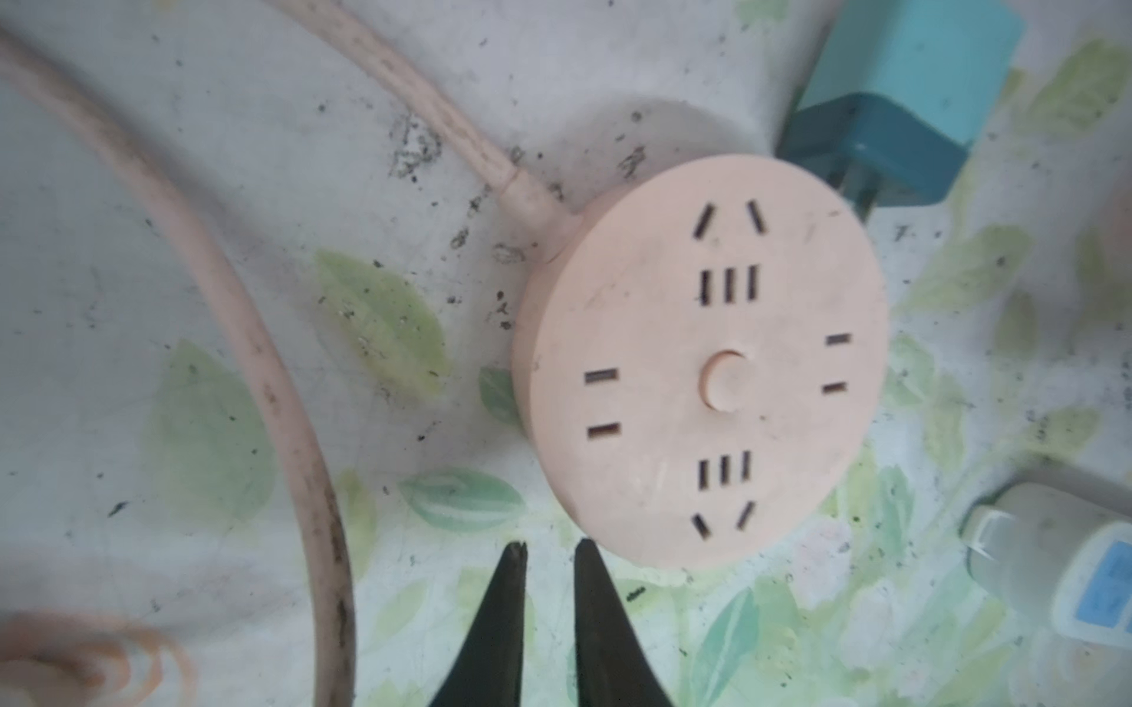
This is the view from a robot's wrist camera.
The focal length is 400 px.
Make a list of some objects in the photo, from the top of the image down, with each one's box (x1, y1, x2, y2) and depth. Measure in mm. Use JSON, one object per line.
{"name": "teal plug adapter", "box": [778, 0, 1023, 220], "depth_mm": 98}
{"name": "pink round power strip", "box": [512, 155, 888, 568], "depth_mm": 96}

